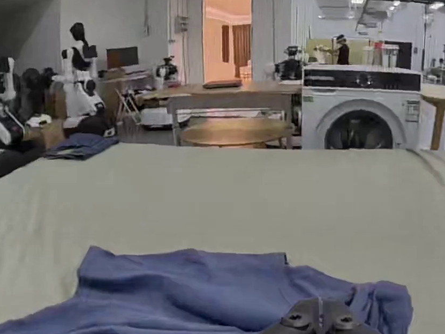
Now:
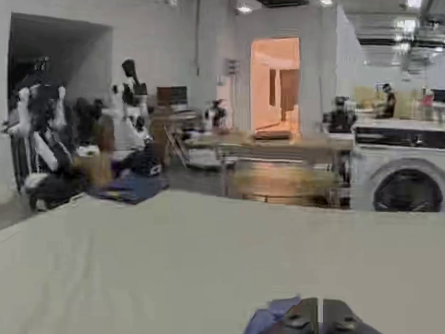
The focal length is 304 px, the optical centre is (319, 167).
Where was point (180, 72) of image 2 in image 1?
[130, 32]
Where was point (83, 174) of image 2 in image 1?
[36, 145]
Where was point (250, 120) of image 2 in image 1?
[202, 76]
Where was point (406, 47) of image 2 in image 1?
[362, 1]
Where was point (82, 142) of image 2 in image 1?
[33, 113]
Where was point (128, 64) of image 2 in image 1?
[77, 27]
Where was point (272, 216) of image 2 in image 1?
[221, 159]
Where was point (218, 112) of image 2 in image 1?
[170, 69]
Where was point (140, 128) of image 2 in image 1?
[90, 92]
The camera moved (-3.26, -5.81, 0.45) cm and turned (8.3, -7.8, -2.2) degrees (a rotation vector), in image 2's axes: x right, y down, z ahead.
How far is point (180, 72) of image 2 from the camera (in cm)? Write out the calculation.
Same point in image 1: (130, 32)
Lens distortion: too large to triangulate
Depth ~ 565.5 cm
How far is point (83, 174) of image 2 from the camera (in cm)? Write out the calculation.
Same point in image 1: (36, 145)
Lens distortion: too large to triangulate
Depth ~ 248.4 cm
